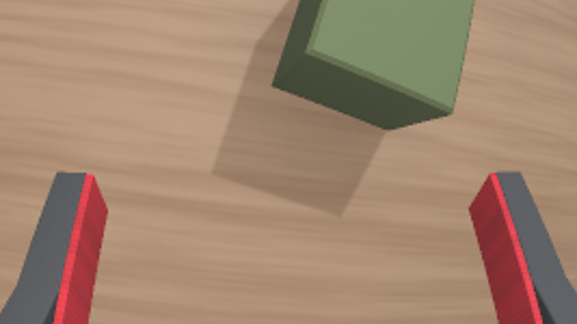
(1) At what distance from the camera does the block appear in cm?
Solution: 14.2 centimetres
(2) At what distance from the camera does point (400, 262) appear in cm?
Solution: 19.0 centimetres
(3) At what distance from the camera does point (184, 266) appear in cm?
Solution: 17.6 centimetres
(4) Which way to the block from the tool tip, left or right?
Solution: Right
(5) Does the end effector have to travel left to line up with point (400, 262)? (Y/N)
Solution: N
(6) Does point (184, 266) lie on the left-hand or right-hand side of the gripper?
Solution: Left
